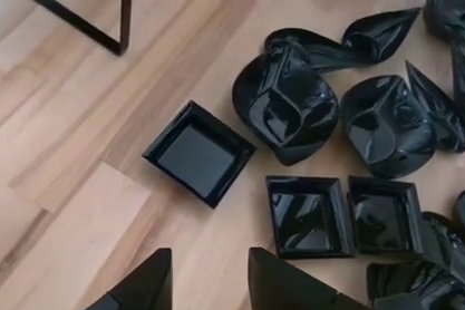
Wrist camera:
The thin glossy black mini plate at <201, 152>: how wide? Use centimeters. 6.3 centimeters or so.
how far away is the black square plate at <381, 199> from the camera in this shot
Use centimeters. It's about 28.6 centimeters away.
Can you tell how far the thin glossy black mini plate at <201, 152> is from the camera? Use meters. It's 0.268 meters away.
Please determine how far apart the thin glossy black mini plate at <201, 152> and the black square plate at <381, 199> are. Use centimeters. ~15.0 centimeters
